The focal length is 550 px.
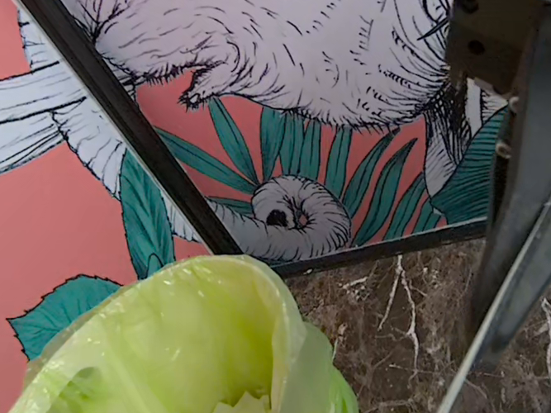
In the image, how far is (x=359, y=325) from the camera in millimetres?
771

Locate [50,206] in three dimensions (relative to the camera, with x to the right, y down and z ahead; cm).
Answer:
(-27.6, -0.7, 75.8)

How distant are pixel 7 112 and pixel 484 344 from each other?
723 mm

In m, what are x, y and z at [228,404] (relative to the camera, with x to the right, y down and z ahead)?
(-0.042, 0.183, 0.606)

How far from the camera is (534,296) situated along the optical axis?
0.403 ft

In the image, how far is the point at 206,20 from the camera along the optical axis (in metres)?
0.730

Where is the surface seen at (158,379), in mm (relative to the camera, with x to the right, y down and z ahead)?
(-104, 147, 568)

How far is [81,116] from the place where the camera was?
818 millimetres

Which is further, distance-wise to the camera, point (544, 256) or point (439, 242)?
point (439, 242)

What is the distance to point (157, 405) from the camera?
1.892 ft

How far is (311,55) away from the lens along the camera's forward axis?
2.359 ft

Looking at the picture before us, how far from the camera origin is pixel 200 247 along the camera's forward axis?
0.972 meters

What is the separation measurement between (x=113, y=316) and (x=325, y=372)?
0.219m

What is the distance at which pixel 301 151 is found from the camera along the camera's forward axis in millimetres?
835

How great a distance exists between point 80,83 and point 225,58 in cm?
21.6

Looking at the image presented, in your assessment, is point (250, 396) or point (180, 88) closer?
point (250, 396)

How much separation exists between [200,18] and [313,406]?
51.9cm

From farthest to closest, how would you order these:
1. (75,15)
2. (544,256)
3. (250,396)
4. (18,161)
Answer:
1. (75,15)
2. (18,161)
3. (250,396)
4. (544,256)

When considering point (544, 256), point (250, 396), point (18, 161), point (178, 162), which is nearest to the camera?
point (544, 256)

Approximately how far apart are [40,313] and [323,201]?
16.03 inches

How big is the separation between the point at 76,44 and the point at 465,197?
0.591 meters

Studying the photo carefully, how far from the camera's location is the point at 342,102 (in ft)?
2.480
